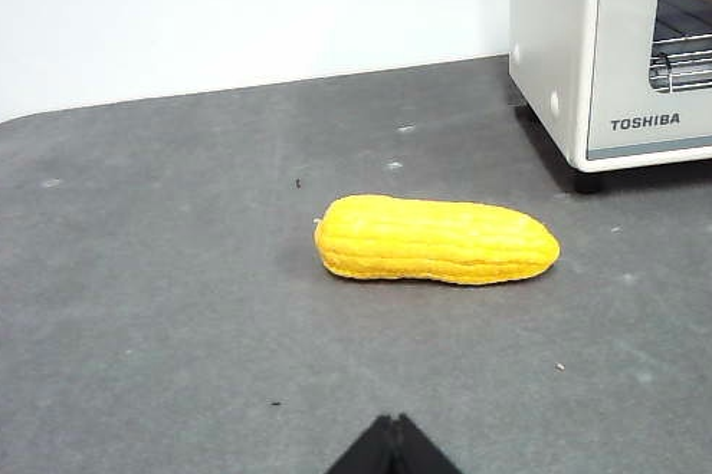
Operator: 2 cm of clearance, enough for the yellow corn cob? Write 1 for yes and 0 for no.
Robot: 0
